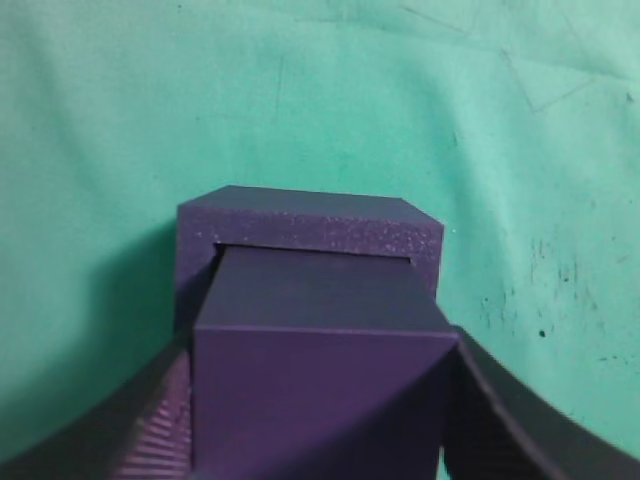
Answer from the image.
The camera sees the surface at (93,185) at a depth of 22.3 cm.
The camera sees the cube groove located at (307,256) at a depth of 14.9 cm.
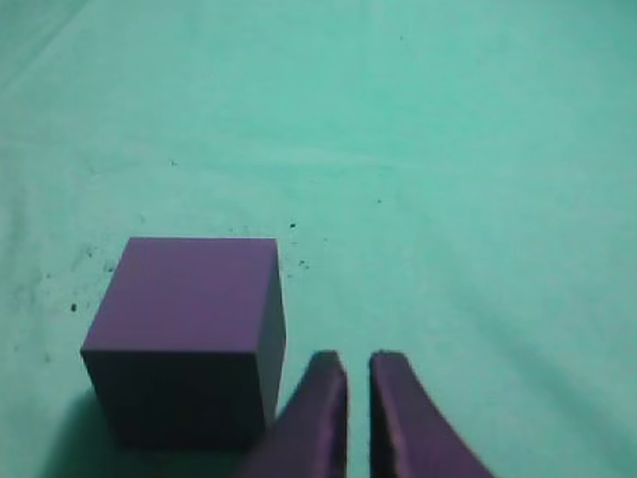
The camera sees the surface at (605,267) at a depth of 31.4 cm.
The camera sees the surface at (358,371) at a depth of 27.7 cm.
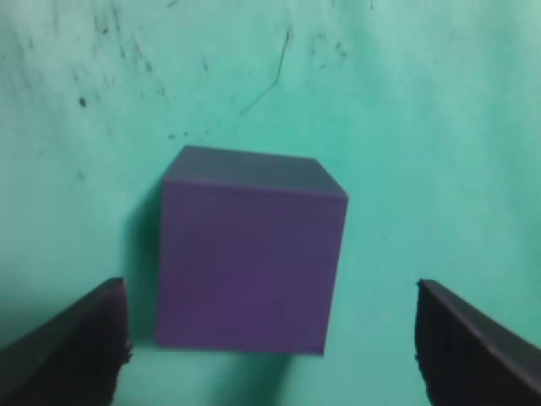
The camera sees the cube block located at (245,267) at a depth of 12.5 cm.
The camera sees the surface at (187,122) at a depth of 16.5 cm.
